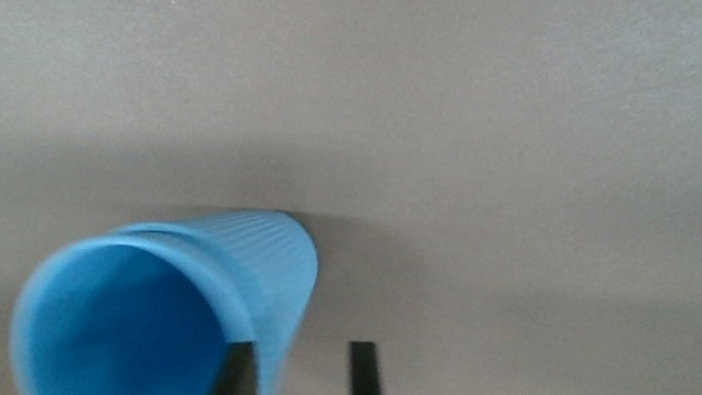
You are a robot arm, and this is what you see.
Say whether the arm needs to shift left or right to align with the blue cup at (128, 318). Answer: left
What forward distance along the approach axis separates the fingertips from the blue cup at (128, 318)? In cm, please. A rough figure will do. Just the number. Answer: 5
